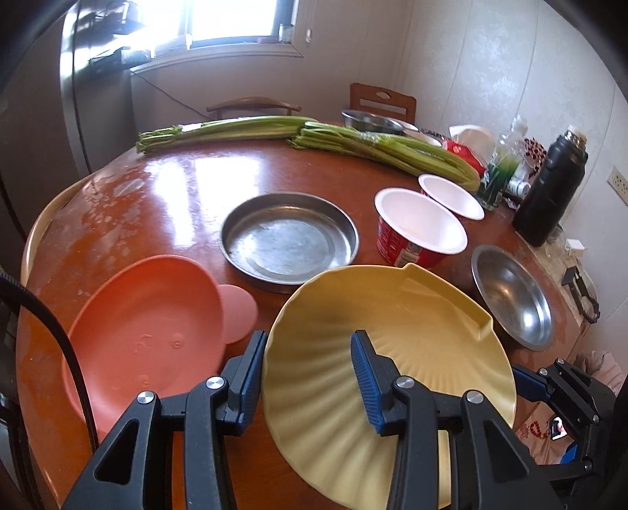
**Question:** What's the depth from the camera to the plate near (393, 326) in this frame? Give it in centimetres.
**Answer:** 14.3

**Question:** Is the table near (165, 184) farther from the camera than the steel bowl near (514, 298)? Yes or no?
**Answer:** Yes

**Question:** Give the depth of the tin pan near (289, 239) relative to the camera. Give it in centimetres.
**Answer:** 25.2

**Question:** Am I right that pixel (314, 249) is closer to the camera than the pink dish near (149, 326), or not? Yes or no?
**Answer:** No

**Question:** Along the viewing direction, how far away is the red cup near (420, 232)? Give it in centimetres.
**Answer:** 28.1

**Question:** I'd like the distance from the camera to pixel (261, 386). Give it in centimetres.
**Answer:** 9.6

